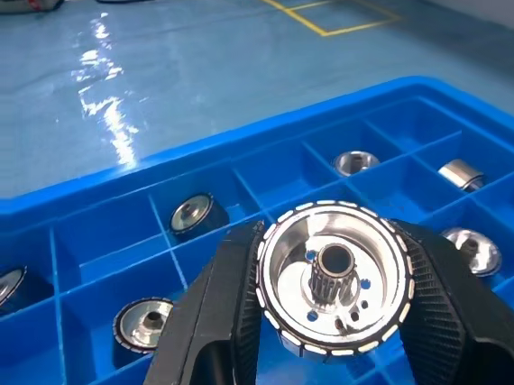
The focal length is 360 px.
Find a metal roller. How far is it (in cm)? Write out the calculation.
Location: (335, 290)
Edge pixels: (315, 203), (353, 355)
Span in the image = sqrt((353 - 315)^2 + (355 - 203)^2) = 157 px
Real span ≈ 3.5 cm
Depth = focal length * real span / span in the image = 360 * 3.5 / 157 = 8.0 cm
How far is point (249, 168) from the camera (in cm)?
24.6
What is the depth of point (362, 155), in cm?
25.8
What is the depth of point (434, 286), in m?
0.070
